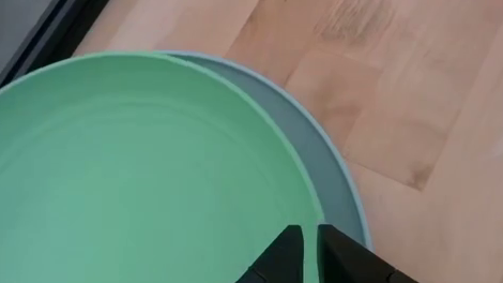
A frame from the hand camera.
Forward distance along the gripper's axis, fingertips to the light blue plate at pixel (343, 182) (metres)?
Roughly 0.062 metres
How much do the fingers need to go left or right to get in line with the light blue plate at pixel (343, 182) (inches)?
Right: 0.9 inches
